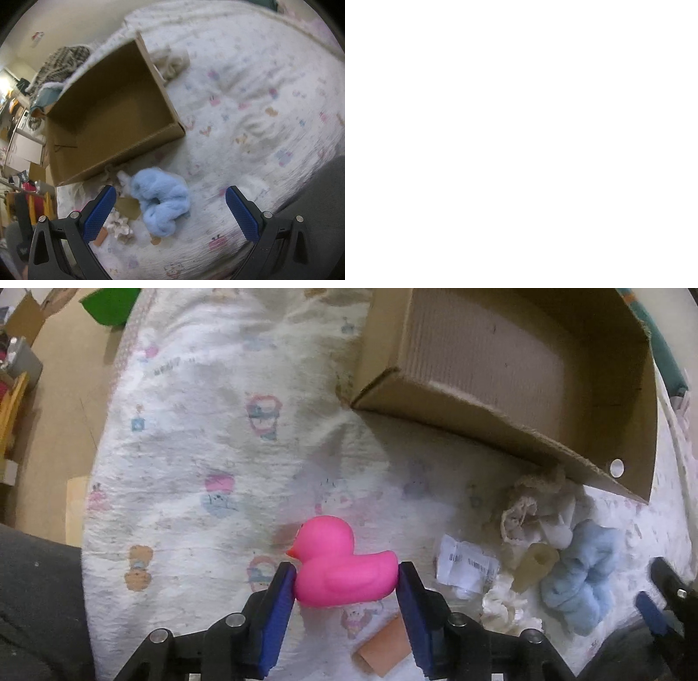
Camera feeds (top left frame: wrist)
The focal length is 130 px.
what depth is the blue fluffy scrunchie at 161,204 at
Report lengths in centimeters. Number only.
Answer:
15.2
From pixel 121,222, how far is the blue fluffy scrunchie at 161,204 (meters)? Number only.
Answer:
0.101
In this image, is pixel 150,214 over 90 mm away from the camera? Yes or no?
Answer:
Yes
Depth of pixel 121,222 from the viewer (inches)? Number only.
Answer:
7.6
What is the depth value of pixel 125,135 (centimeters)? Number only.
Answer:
26.5
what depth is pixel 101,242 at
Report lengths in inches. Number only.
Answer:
7.7
